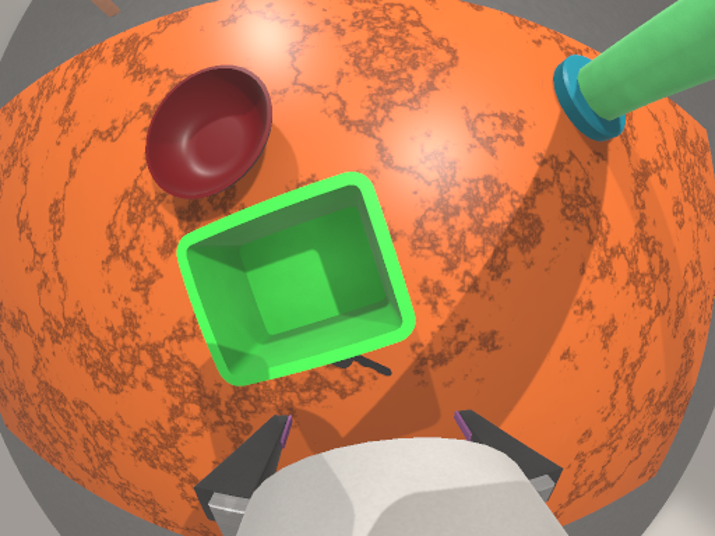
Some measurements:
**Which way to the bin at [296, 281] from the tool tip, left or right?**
left

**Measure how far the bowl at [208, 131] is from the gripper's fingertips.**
22.5 centimetres

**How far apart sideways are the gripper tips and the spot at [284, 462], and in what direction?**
left 7.1 centimetres

